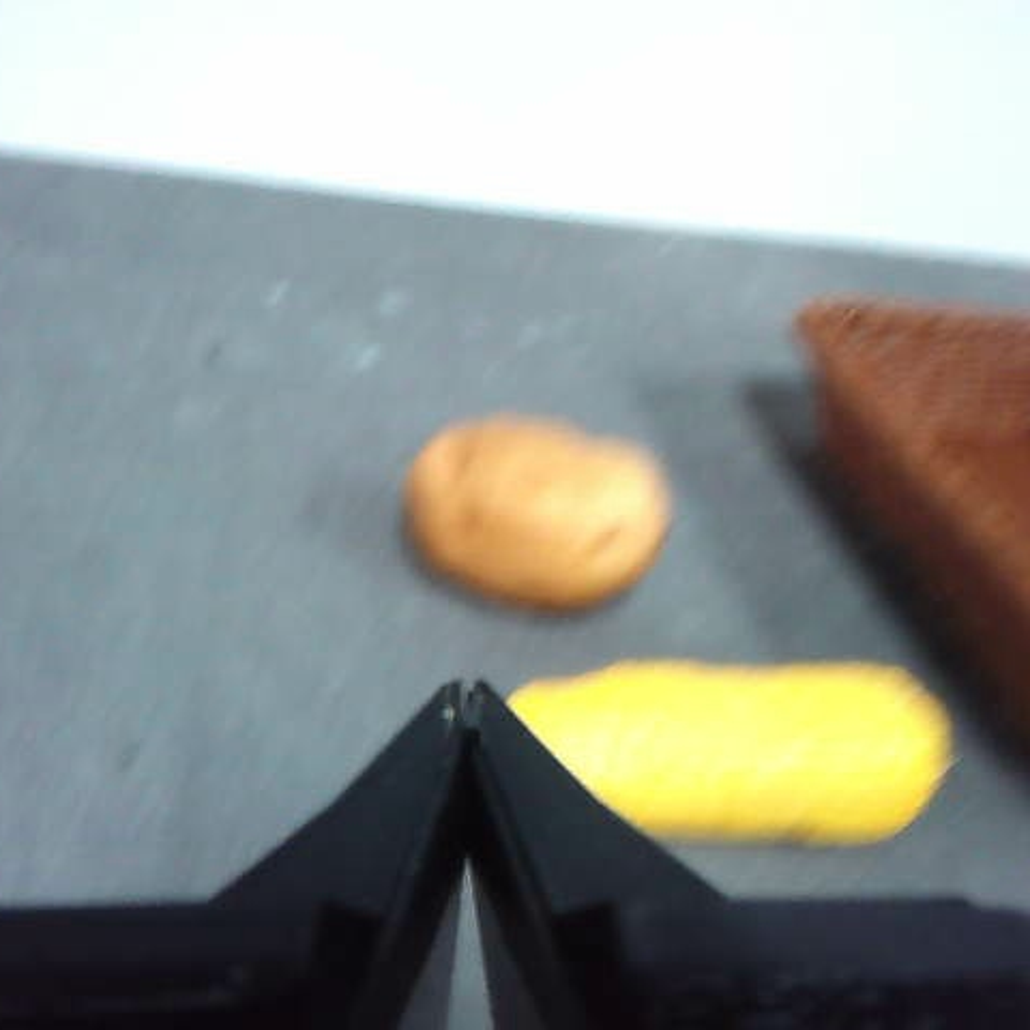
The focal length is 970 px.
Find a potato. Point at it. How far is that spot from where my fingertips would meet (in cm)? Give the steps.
Where the fingertips would meet: at (464, 713), depth ≈ 13.3 cm
Potato: at (535, 511), depth ≈ 32.1 cm
Forward = object depth − fingertip depth = 32.1 − 13.3 = 18.8 cm
Right of the fingertips ≈ 2.3 cm
Down from the fingertips ≈ -2.9 cm
Total distance = √(forward² + right² + down²) = √(18.8² + 2.3² + (-2.9)²) = 19.2 cm
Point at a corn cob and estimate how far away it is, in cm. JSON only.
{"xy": [741, 747], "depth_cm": 26.2}
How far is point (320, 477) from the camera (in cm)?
40.5
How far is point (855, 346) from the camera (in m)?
0.484
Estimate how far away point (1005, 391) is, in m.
0.511
